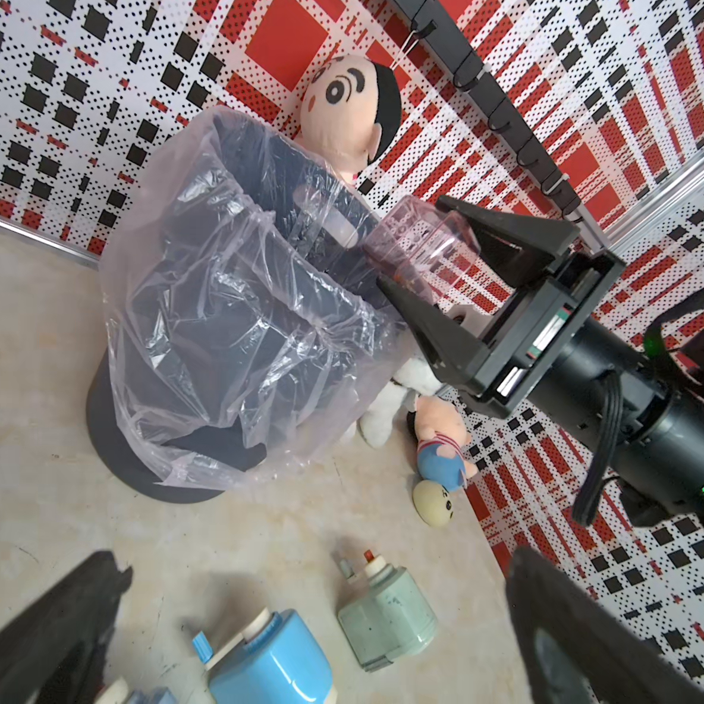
The gripper needs to line up with the pale blue sharpener; what side-to-side move does that take? (in inches)
=> Left: 1.1 inches.
Tell me whether the pale blue sharpener is above or below the gripper axis in the wrist view, and how far. (in inches)
=> Down: 9.4 inches.
